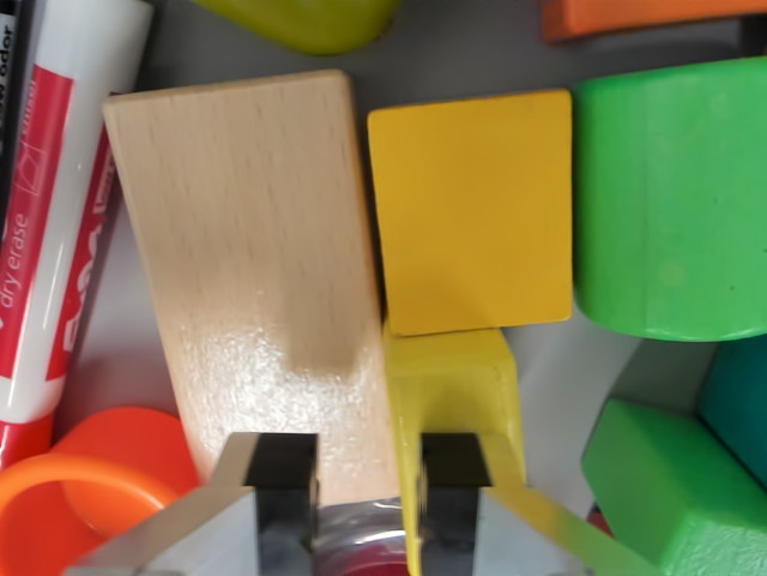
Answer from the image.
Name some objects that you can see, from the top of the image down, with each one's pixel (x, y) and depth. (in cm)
1. dry erase marker: [89, 52], 11.3 cm
2. dry erase marker: [6, 88], 12.4 cm
3. green wooden block: [671, 163], 9.8 cm
4. yellow wooden block: [473, 197], 10.4 cm
5. natural wooden block: [246, 201], 11.5 cm
6. yellow wooden block: [456, 382], 10.4 cm
7. yellow-green plastic object: [464, 382], 10.4 cm
8. teal block: [734, 396], 13.7 cm
9. orange plastic cup: [120, 467], 12.0 cm
10. green wooden block: [665, 487], 11.9 cm
11. clear plastic object: [367, 538], 14.9 cm

